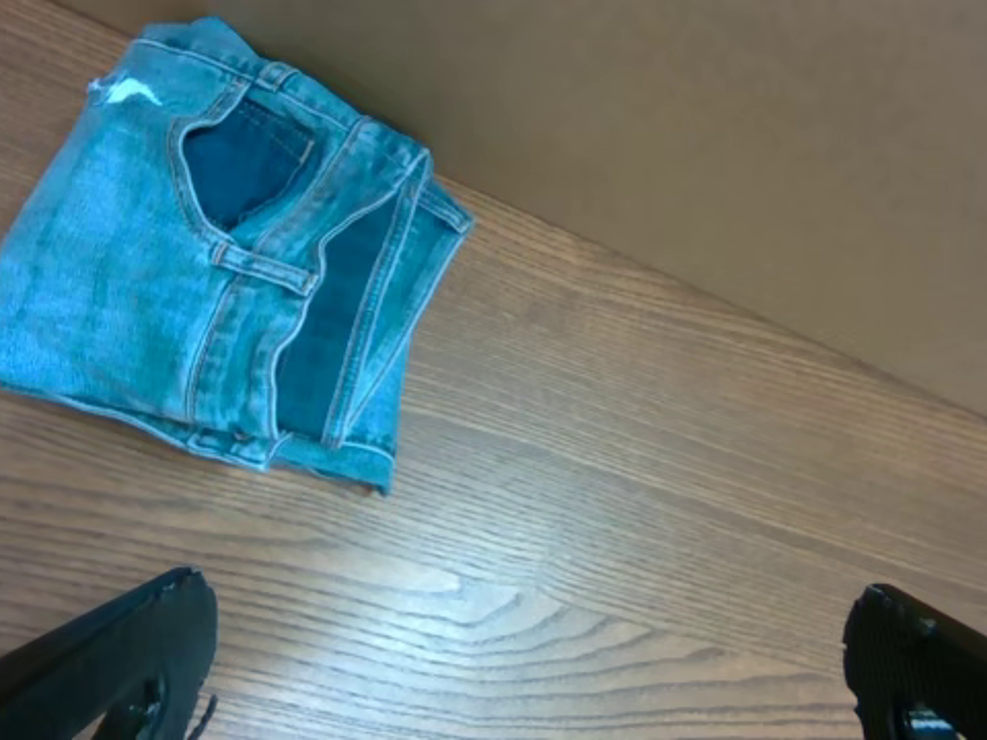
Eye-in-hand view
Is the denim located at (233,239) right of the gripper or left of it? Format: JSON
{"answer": "left"}
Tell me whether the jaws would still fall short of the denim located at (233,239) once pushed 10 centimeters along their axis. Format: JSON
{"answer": true}
